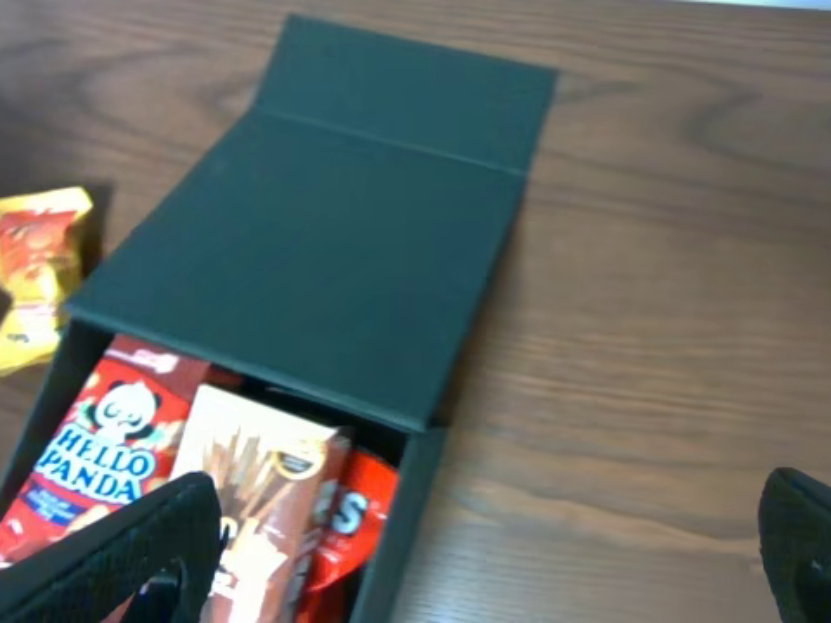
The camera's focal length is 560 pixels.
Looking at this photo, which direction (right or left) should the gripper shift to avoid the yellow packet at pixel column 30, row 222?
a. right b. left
a

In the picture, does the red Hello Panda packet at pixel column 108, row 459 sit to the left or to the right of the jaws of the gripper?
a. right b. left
b

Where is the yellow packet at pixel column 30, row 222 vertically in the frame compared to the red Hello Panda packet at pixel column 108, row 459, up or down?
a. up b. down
a

